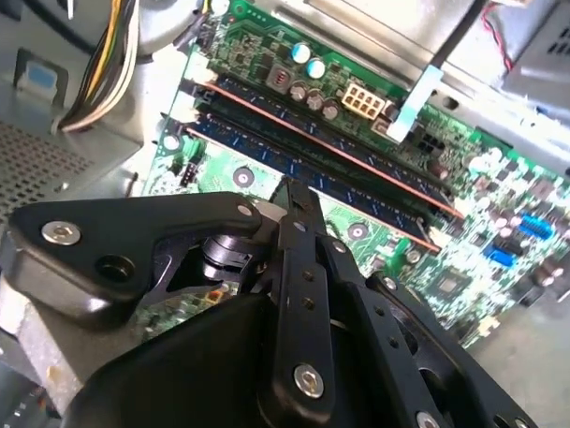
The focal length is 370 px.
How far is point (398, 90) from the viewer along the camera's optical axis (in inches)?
7.25

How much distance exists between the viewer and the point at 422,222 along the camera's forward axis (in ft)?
0.67

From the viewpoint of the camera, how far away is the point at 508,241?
8.48 inches

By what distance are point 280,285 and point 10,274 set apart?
0.172ft

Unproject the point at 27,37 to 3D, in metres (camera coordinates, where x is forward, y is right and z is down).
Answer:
(0.190, -0.133, -0.091)

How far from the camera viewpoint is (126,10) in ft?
0.57

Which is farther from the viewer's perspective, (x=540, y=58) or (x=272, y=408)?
(x=540, y=58)

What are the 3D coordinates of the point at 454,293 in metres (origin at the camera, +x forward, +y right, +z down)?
(0.239, 0.110, 0.052)

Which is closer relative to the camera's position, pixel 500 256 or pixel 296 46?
pixel 296 46

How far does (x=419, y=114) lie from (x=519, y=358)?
0.530 ft

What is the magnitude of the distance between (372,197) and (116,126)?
0.485 ft

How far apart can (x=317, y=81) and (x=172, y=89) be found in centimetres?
7.7

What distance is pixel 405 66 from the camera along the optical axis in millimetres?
189

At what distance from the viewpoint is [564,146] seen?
0.681ft

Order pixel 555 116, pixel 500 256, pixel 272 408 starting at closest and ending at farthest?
pixel 272 408 → pixel 555 116 → pixel 500 256

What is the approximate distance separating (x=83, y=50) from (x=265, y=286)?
0.17 meters

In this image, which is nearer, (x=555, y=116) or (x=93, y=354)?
(x=93, y=354)

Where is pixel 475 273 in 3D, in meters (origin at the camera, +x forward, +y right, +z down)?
(0.232, 0.121, 0.038)

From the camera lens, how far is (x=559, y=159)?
0.21 m

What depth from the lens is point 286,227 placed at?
4.52 inches

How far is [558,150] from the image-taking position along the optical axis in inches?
8.17

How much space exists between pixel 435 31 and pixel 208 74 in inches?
4.58

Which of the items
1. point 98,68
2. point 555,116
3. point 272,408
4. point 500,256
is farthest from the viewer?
point 500,256
